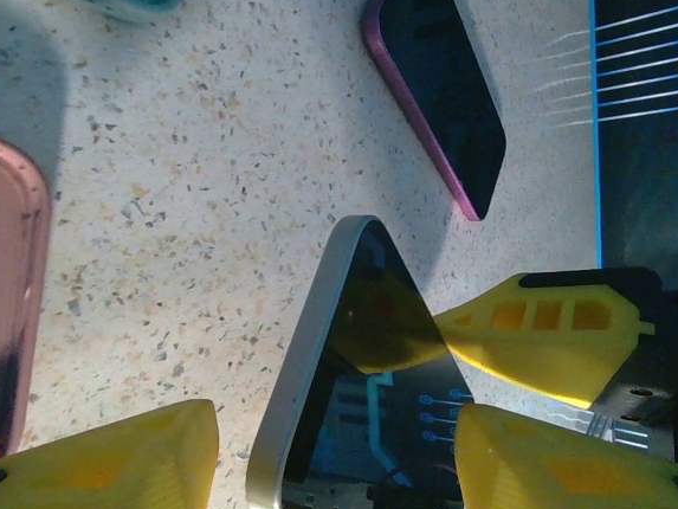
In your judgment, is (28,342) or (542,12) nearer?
(28,342)

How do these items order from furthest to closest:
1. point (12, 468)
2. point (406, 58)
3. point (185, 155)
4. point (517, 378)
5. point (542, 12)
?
point (542, 12), point (406, 58), point (517, 378), point (185, 155), point (12, 468)

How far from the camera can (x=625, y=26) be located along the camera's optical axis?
560 mm

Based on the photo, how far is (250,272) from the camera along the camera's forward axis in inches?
6.08

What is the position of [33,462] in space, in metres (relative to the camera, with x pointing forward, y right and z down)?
(0.064, -0.044, 0.030)

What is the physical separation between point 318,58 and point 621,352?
0.471ft

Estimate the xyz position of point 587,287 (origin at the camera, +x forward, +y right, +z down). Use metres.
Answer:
(0.140, 0.075, 0.010)

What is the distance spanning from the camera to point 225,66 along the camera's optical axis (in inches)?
5.70

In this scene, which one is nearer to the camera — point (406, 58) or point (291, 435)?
point (291, 435)

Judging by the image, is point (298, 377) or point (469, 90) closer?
point (298, 377)

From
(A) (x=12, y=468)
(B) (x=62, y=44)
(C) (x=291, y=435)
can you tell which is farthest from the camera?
(B) (x=62, y=44)

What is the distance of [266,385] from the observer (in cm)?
16.1

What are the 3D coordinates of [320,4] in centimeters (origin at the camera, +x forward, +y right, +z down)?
(17.8, -0.7, -9.7)

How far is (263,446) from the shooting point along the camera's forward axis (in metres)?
0.082

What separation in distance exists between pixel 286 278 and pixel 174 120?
2.60 inches

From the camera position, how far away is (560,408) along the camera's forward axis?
0.460m

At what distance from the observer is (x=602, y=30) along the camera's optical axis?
57.4cm

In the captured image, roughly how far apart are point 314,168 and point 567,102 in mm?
384

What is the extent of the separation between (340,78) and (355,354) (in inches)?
5.01

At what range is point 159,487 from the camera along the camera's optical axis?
65 mm

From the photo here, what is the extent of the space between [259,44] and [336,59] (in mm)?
41

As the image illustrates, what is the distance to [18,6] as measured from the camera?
10.2 cm
